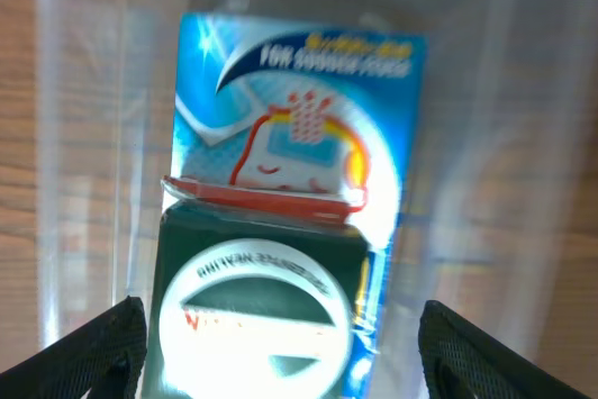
My fingers reach the container at 518,46 once I move 120 millimeters to the right, 64 millimeters up and 128 millimeters forward.
